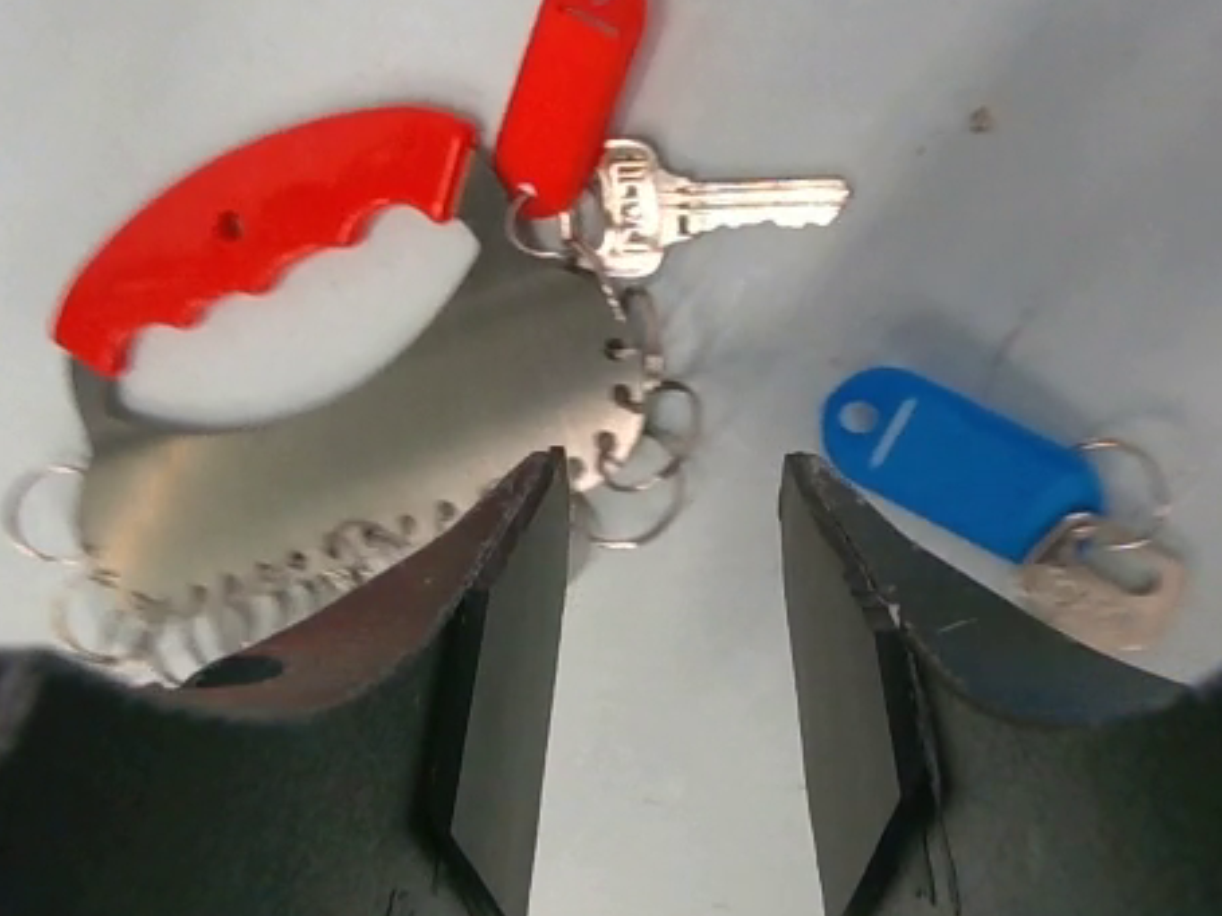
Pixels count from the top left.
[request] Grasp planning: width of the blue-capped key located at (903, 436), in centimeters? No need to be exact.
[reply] 2 cm
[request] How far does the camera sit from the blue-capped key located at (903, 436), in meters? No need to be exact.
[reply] 0.17 m
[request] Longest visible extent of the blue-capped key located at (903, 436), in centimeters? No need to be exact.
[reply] 4 cm
